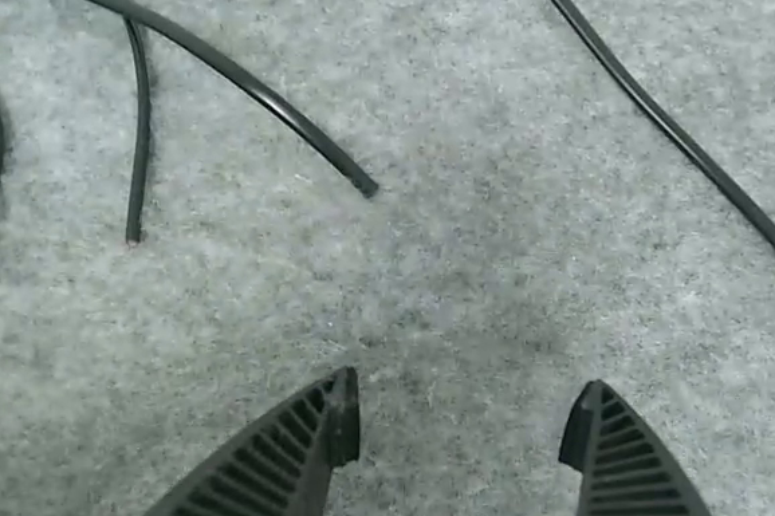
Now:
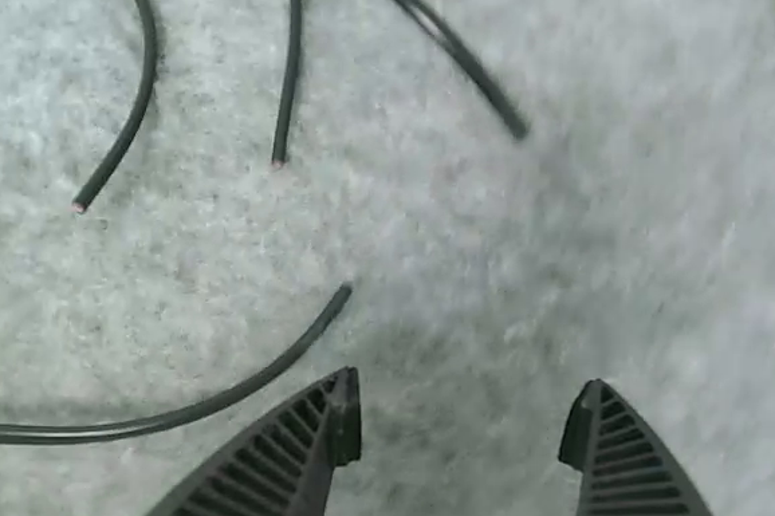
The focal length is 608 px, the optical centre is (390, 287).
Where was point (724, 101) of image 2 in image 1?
[551, 148]
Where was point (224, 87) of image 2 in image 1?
[75, 174]
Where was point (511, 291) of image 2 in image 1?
[373, 338]
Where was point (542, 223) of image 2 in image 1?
[398, 272]
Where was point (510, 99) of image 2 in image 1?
[358, 162]
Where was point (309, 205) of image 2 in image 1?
[167, 279]
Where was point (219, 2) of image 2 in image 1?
[67, 95]
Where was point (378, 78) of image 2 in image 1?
[230, 153]
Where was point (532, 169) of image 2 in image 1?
[384, 224]
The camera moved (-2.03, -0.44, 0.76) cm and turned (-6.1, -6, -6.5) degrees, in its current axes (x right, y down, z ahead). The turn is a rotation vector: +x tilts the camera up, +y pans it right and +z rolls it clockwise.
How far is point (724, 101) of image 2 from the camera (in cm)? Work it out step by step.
In image 1: (551, 148)
Lens distortion: small
Corrected for the turn = (551, 148) rotated by (6.1, 6, 6.5) degrees = (647, 96)
Shift in x = 647 − 724 = -77 px
Pixels from centre = 647 − 390 = 257 px
Depth = (focal length × move right − pixels from centre × move ahead) ÷ shift = (608 × (-2.03) − 257 × 0.76) ÷ (-77) = (-1234.24 − 195.32) ÷ (-77) = -1429.56 ÷ (-77) = 18.6 cm
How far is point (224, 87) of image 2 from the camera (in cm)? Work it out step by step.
In image 1: (75, 174)
Lens distortion: small
Corrected for the turn = (75, 174) rotated by (6.1, 6, 6.5) degrees = (162, 81)
Shift in x = 162 − 224 = -62 px
Pixels from centre = 162 − 390 = -228 px
Depth = (focal length × move right − pixels from centre × move ahead) ÷ shift = (608 × (-2.03) − (-228) × 0.76) ÷ (-62) = (-1234.24 − (-173.28)) ÷ (-62) = -1060.96 ÷ (-62) = 17.1 cm
